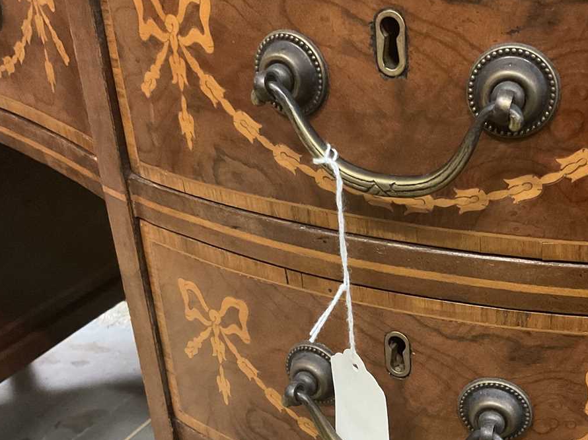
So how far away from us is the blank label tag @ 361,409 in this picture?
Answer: From where the picture was taken, the blank label tag @ 361,409 is about 614 mm away.
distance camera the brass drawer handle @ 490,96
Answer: Along the camera's viewing axis, the brass drawer handle @ 490,96 is 514 mm out.
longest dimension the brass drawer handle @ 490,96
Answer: Judging from the image, the brass drawer handle @ 490,96 is about 132 mm long.
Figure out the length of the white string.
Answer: Taking its longest dimension, the white string measures about 97 mm.
